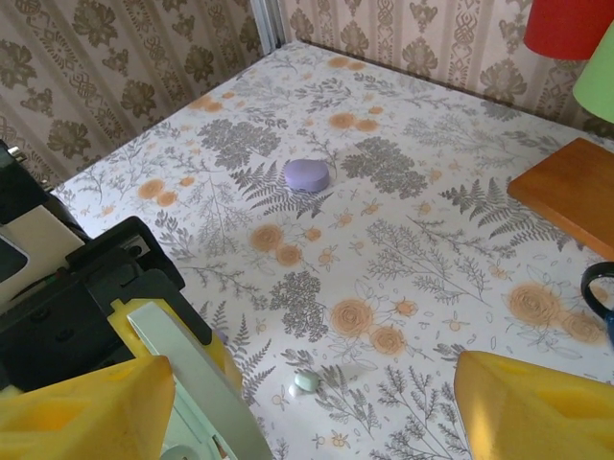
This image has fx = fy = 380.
- Compared to 0.1 m, is the closed purple case wider? True or false?
- false
- Which lies at a shorter distance from the camera: the closed purple case or the tiny mint earbud?
- the tiny mint earbud
